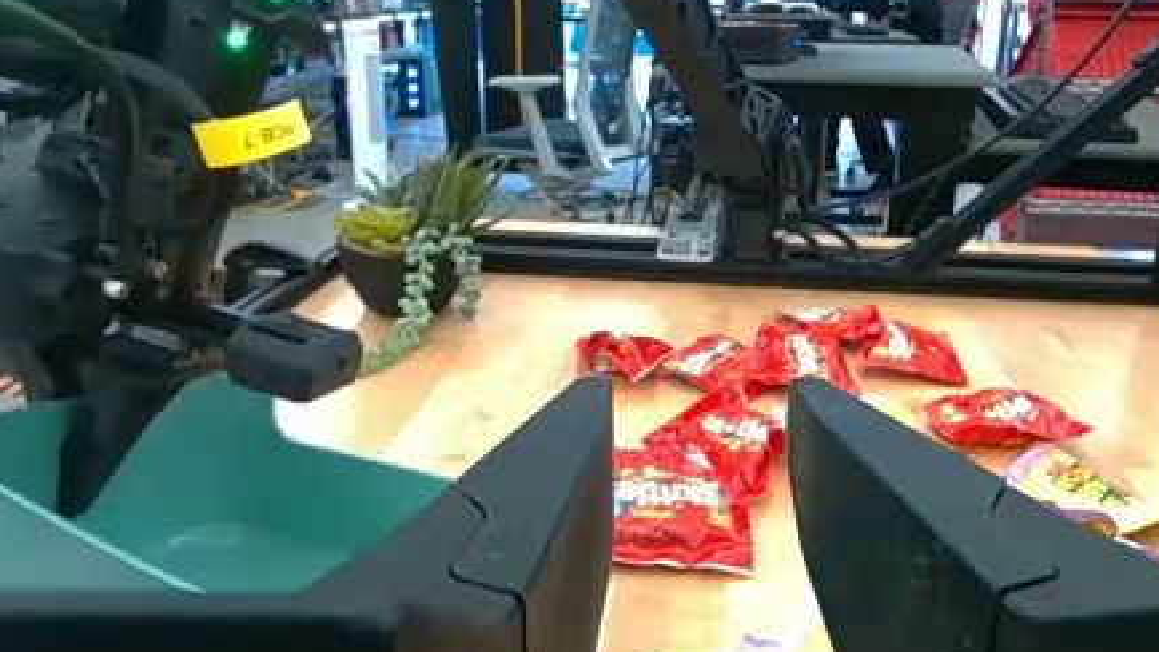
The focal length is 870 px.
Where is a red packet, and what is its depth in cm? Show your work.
Pixel: (914, 354)
Edge pixels: (871, 342), (960, 361)
Apparent size = √((960 - 871)² + (361 - 342)²) = 91 px
Actual size ≈ 6.2 cm
Distance = focal length × actual size / apparent size = 870 × 6.2 / 91 = 59.3 cm
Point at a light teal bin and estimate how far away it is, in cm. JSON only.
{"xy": [233, 509], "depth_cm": 39.3}
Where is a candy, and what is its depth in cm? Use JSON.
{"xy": [682, 522], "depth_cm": 39.2}
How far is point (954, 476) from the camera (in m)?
0.07
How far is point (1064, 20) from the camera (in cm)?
217.1
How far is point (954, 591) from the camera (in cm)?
6.5
